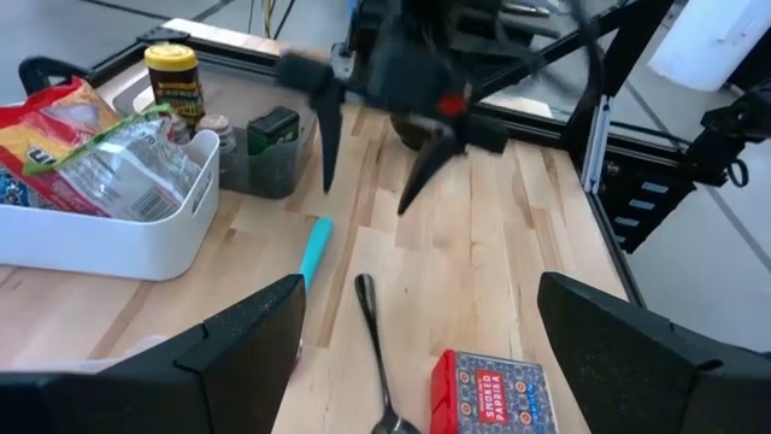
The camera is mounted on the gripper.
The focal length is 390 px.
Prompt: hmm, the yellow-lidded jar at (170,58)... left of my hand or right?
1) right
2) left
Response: 2

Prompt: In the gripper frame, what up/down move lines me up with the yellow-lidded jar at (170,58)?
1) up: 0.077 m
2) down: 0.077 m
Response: 1

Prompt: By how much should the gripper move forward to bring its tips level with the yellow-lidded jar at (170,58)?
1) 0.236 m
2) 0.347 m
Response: 2

